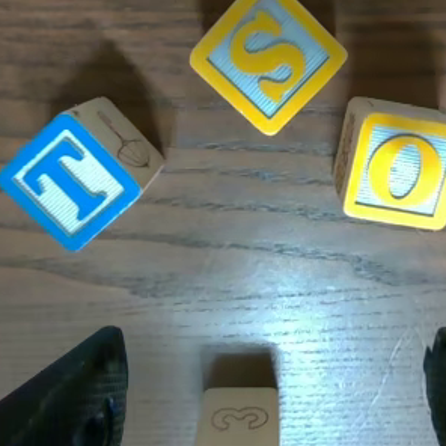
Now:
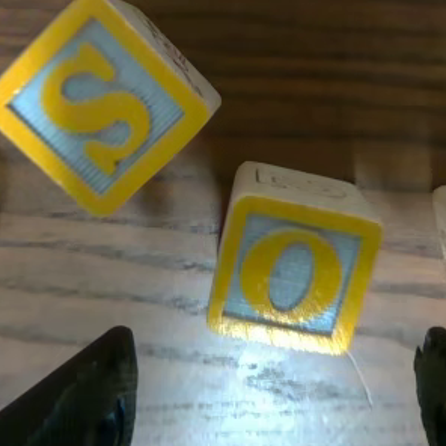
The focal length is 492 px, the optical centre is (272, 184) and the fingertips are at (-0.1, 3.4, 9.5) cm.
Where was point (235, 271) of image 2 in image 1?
[364, 170]
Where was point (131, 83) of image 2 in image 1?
[292, 37]
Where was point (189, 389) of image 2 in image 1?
[310, 280]
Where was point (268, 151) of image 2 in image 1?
[371, 88]
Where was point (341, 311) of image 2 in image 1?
[440, 197]
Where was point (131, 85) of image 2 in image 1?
[292, 38]
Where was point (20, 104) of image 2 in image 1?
[215, 57]
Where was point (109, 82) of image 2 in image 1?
[276, 36]
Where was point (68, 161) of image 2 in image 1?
[248, 96]
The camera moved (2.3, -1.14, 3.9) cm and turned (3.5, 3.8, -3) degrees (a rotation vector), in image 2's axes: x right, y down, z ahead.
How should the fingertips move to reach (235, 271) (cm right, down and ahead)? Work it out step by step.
In image 1: (364, 170)
Lens distortion: small
Without the rotation = (364, 170) rotated by (-3.5, -3.8, 3) degrees = (330, 204)
Shift in x = 330 - 235 = 95 px
Pixels from centre = 330 - 272 = 58 px
Depth = (focal length · move right - pixels from centre · move ahead) / shift = (492 · 2.3 - 58 · 3.9) / 95 = (1131.6 - 226.2) / 95 = 905.4 / 95 = 9.5 cm
Right of the camera = (x - centre x) · depth / focal length = (235 - 272) · 9.5 / 492 = -0.7 cm
Down from the camera = (y - centre y) · depth / focal length = (271 - 184) · 9.5 / 492 = 1.7 cm
Offset = (right, down, depth) - fingertips = (-0.7, 1.7, 9.5) - (-0.1, 3.4, 9.5) = (-0.6, -1.7, 0.0) cm
Between the fingers? maybe
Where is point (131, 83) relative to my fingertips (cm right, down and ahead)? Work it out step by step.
In image 1: (292, 37)
Lens distortion: small
Without the rotation = (292, 37) rotated by (-3.5, -3.8, 3) degrees = (266, 70)
Shift in x = 266 - 131 = 135 px
Pixels from centre = 266 - 272 = -6 px
Depth = (focal length · move right - pixels from centre · move ahead) / shift = (492 · 2.3 - (-6) · 3.9) / 135 = (1131.6 - (-23.4)) / 135 = 1155 / 135 = 8.6 cm
Right of the camera = (x - centre x) · depth / focal length = (131 - 272) · 8.6 / 492 = -2.5 cm
Down from the camera = (y - centre y) · depth / focal length = (83 - 184) · 8.6 / 492 = -1.8 cm
Offset = (right, down, depth) - fingertips = (-2.5, -1.8, 8.6) - (-0.1, 3.4, 9.5) = (-2.4, -5.2, -0.9) cm
Between the fingers? no
